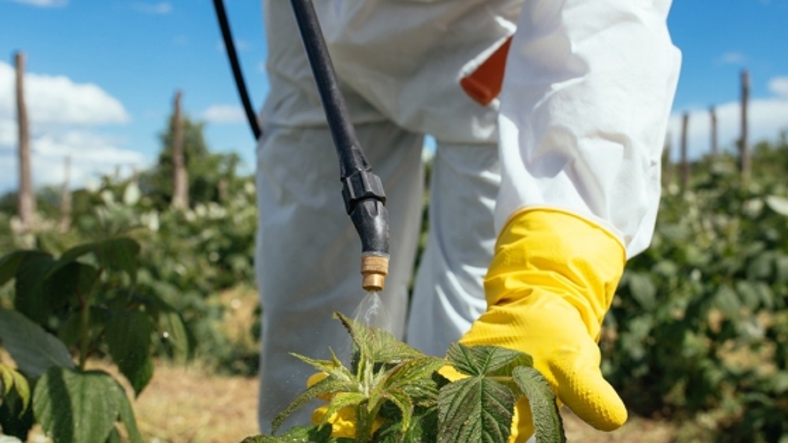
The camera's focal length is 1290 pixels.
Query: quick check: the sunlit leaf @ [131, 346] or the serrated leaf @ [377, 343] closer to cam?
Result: The serrated leaf is closest.
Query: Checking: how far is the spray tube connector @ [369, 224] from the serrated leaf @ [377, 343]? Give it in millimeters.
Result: ~103 mm
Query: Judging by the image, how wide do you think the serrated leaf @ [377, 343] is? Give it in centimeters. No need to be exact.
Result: About 4 cm, judging by the image.
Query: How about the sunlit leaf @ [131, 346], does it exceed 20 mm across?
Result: Yes.
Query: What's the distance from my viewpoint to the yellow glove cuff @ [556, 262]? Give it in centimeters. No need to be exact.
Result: The depth is 120 cm.
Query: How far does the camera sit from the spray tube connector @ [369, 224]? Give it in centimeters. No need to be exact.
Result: Roughly 110 cm.
